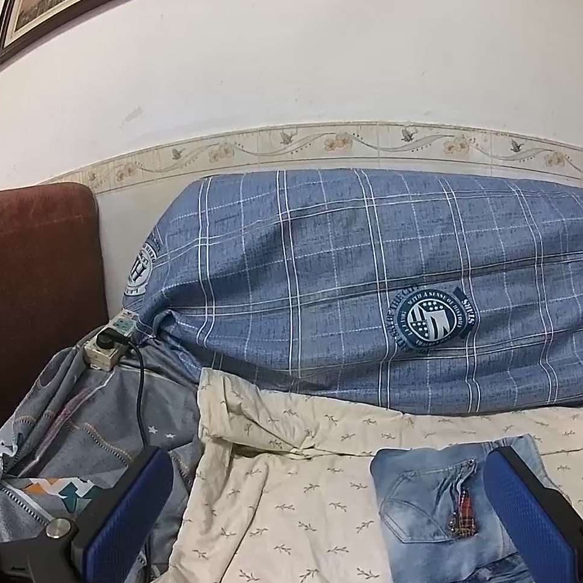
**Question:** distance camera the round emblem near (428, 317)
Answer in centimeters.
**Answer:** The camera is 61cm from the round emblem near (428, 317).

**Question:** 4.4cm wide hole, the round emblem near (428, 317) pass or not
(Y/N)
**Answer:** N

